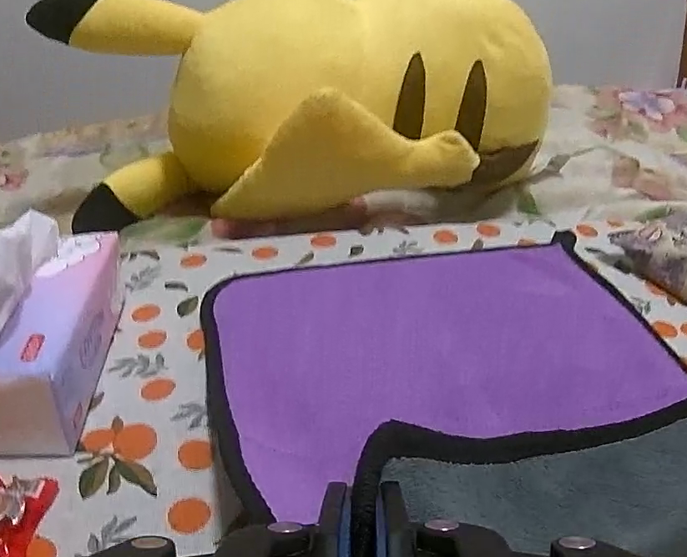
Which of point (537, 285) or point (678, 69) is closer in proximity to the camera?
point (537, 285)

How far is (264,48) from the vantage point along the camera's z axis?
21.07 inches

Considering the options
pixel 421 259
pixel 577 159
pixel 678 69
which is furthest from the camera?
pixel 678 69

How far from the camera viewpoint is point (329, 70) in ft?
1.788

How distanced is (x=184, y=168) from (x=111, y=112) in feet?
3.676

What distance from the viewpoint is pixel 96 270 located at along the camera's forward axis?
36.5 centimetres

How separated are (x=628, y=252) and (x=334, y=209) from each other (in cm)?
27.2

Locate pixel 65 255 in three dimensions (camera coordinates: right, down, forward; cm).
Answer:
(-17.9, -1.8, 37.3)

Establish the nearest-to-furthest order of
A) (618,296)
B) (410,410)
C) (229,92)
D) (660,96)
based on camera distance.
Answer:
(410,410) < (618,296) < (229,92) < (660,96)

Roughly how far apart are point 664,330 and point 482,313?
0.455 ft

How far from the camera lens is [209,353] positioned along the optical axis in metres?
0.373

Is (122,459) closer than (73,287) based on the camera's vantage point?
Yes

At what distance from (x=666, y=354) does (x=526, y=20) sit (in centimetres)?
39.5

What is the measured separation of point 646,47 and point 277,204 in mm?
1705

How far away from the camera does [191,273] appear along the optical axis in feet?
1.546

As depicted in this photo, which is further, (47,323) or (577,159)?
(577,159)

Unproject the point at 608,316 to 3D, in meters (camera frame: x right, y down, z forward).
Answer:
(0.187, 0.024, 0.413)

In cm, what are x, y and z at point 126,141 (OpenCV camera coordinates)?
(-30.0, -19.6, 81.6)

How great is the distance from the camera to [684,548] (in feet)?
0.689

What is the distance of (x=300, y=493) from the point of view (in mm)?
278

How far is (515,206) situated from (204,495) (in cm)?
45.7

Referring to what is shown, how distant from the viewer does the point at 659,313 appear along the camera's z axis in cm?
42.7

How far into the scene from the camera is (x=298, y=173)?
517 millimetres
